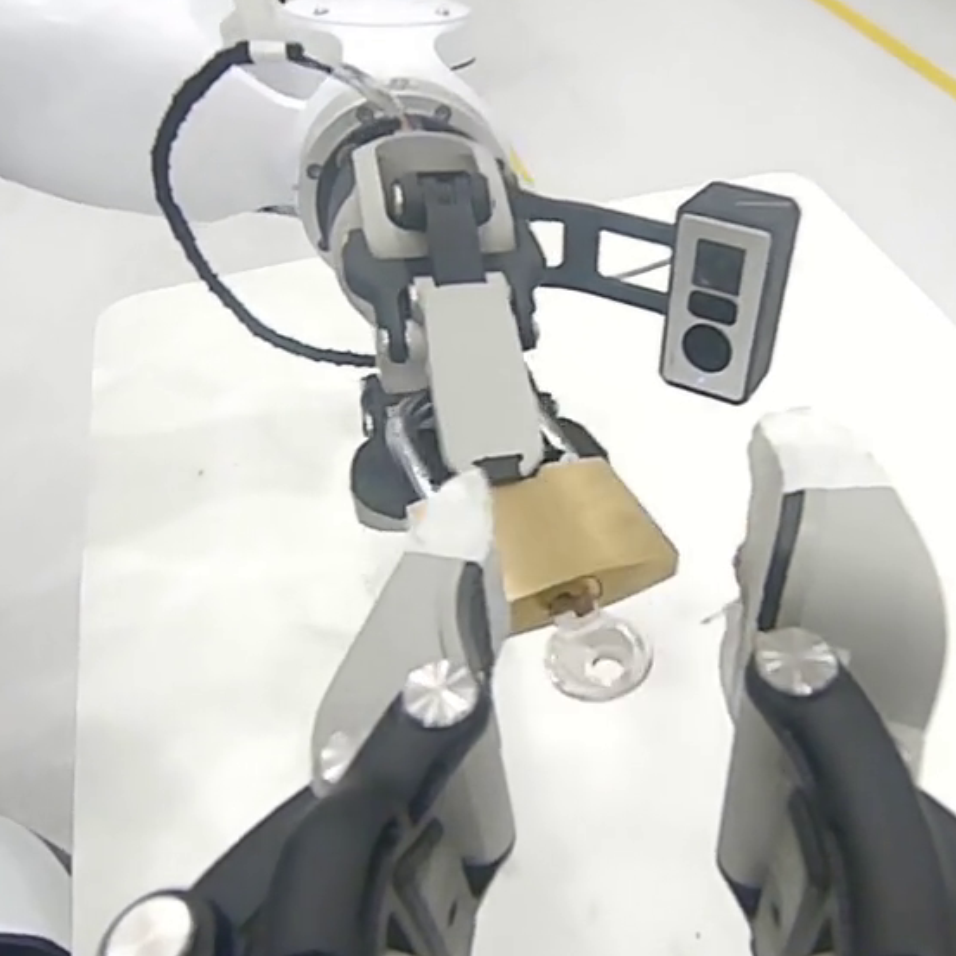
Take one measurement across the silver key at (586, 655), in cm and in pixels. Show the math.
Real size ≈ 5.6 cm
Endpoints: (543, 655), (652, 655)
Size in pixels = 652 - 543 = 109 px
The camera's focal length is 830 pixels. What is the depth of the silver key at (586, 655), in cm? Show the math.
Depth = focal length × real size / size in pixels = 830 × 5.6 / 109 = 42.6 cm
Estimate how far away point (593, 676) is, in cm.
41.3
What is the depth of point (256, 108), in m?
0.308
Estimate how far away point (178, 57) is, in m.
0.304
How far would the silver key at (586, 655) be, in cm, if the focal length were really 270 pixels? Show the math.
Depth = focal length × real size / size in pixels = 270 × 5.6 / 109 = 13.9 cm
